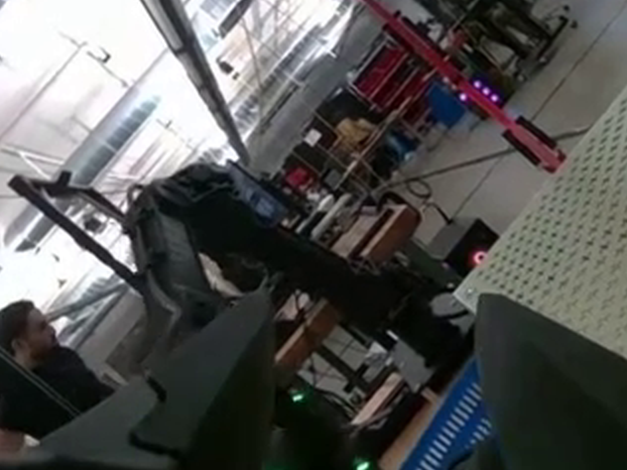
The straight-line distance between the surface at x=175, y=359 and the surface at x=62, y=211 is 225.9 cm.
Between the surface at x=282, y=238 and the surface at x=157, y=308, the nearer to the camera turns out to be the surface at x=157, y=308.
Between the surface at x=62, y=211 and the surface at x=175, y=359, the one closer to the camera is the surface at x=175, y=359.
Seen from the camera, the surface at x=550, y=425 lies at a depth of 7.9 cm.
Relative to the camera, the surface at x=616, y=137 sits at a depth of 37.7 cm.
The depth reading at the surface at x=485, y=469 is 40.7 cm.
